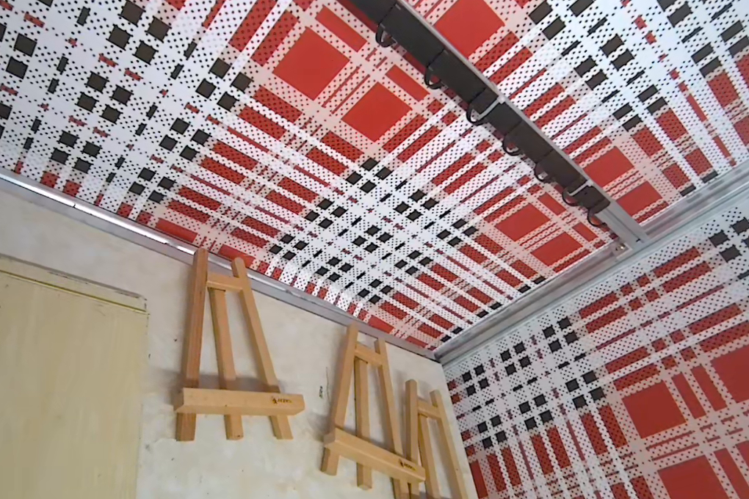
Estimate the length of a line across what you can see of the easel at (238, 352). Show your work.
True size ≈ 26.5 cm
Edge pixels: (237, 258), (240, 438)
Size in pixels = √((240 - 237)² + (438 - 258)²) = 180 px
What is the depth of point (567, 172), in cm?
73.3
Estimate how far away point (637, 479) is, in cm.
80.0
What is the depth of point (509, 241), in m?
0.899
